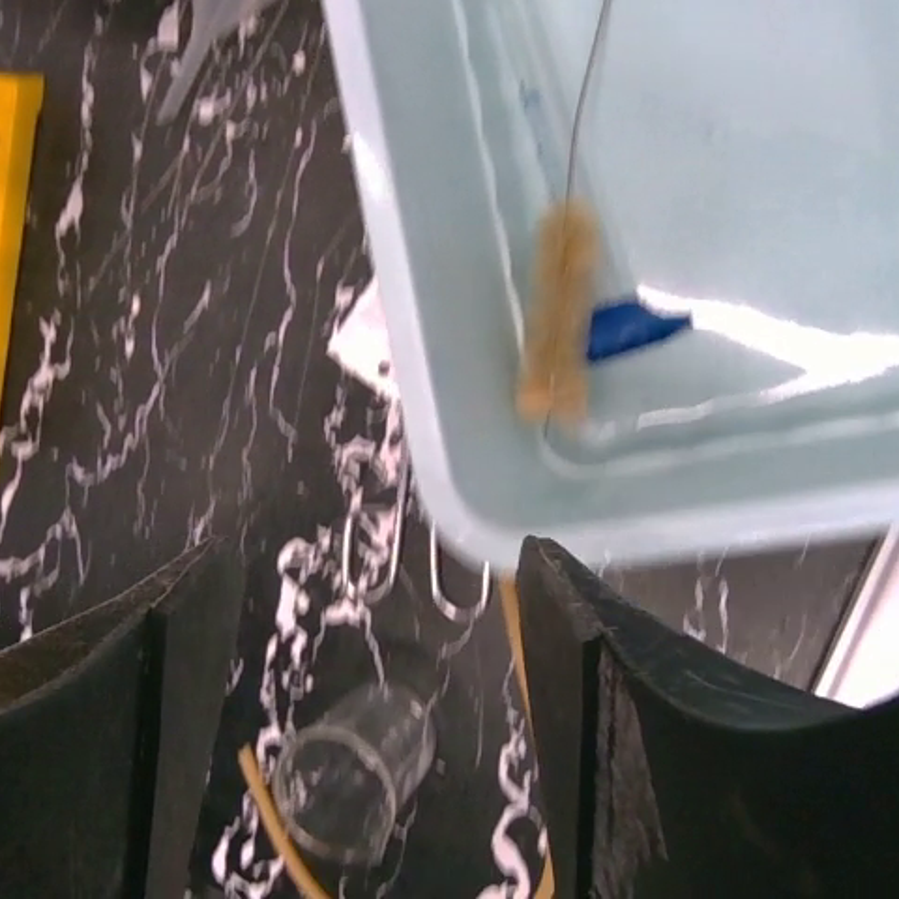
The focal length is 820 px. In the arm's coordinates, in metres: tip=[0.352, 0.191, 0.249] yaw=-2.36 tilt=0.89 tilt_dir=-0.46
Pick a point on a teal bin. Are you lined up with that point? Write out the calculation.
Teal bin: pixel (783, 491)
Where the gripper would land, going straight down: (523, 494)
Gap right in the picture ≈ 0.075 m
Gap up in the picture ≈ 0.005 m
Picture right, in the arm's axes = (cos(yaw), sin(yaw)) = (cos(-2.36), sin(-2.36)) = (-0.710, -0.704)
Picture up, in the arm's axes = (-sin(yaw), cos(yaw)) = (0.704, -0.710)
Move = gap right · picture right + gap up · picture up = 0.075 · (-0.710, -0.704) + 0.005 · (0.704, -0.710) = (-0.050, -0.056) m
Goal = tip + move = (0.352, 0.191) + (-0.050, -0.056) = (0.302, 0.135) m
Length of the move = √((-0.050)² + (-0.056)²) = 0.075 m
Lined up (within 0.02 m)? 0.075 ≥ 0.02, so no
